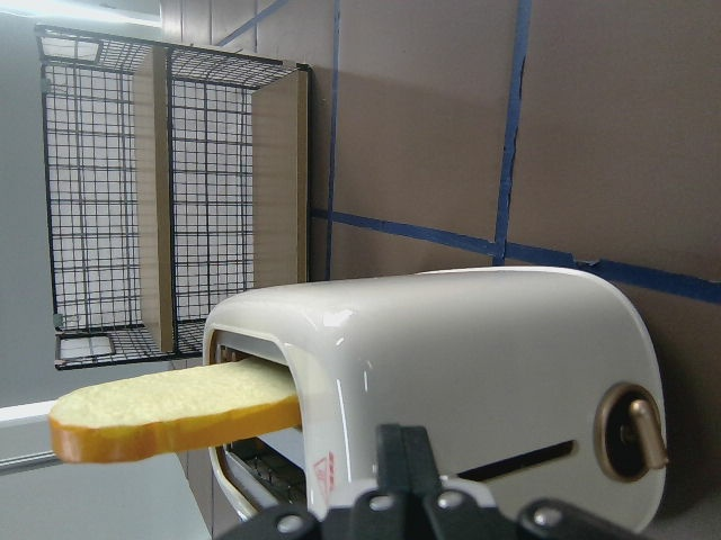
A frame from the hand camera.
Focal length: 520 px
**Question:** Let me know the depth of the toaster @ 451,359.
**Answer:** ~18.2 centimeters.

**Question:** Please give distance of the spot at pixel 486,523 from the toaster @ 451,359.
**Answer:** ~7.8 centimeters.

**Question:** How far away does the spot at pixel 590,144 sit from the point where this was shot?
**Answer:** ~27.0 centimeters.

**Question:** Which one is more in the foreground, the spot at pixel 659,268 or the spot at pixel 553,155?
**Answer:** The spot at pixel 659,268.

